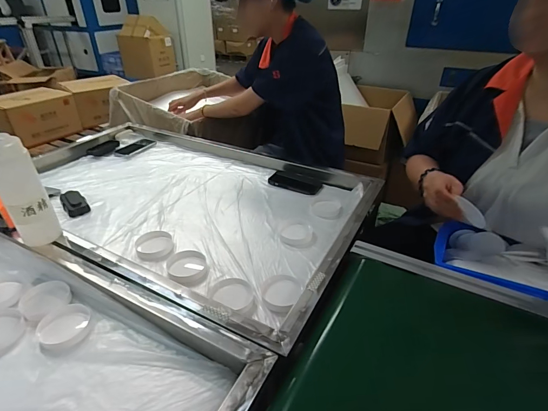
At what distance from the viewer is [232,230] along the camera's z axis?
793 mm

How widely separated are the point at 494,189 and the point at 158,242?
0.725 metres

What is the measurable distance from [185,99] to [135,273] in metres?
1.067

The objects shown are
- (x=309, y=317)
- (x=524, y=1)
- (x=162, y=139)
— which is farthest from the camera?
(x=162, y=139)

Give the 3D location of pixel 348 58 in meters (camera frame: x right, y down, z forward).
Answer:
(0.528, -1.044, 2.401)

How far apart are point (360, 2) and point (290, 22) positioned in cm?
139.8

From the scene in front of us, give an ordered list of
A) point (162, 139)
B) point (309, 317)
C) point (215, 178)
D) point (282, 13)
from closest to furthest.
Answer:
point (309, 317) → point (215, 178) → point (282, 13) → point (162, 139)

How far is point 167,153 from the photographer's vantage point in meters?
1.170

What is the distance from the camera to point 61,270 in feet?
2.083

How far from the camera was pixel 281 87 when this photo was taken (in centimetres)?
110.0

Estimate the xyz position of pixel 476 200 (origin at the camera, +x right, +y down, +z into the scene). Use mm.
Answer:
(443, -10, 741)

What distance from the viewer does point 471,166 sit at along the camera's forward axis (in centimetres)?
73.8

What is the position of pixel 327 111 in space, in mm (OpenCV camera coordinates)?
(189, -337, 1210)

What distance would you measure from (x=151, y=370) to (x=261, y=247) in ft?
1.061

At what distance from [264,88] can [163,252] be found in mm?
658

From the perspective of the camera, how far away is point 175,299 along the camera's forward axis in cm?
56.7

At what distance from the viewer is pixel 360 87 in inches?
97.13

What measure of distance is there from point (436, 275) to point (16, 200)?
802 millimetres

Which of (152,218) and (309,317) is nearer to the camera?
(309,317)

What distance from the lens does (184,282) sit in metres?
0.655

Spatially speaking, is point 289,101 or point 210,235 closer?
point 210,235

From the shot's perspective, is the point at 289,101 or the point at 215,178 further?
the point at 289,101

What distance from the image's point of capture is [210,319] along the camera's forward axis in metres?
0.536
